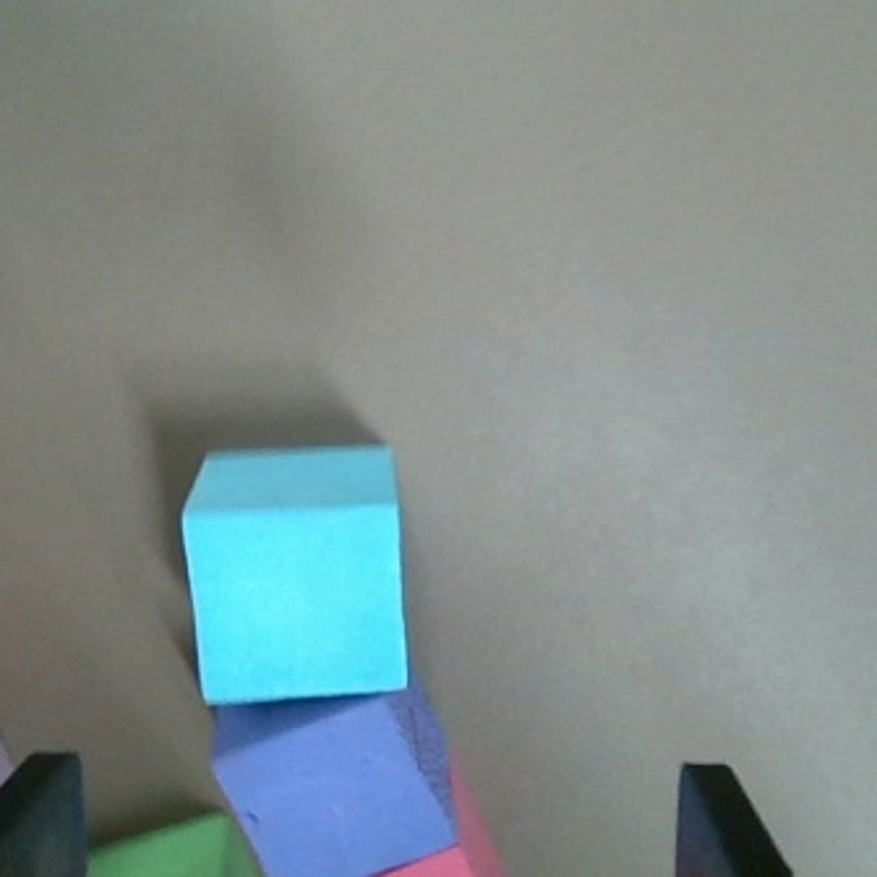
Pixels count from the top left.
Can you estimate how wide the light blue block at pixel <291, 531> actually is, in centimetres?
That'd be about 5.8 cm.

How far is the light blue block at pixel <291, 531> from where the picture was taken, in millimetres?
280 mm, roughly.

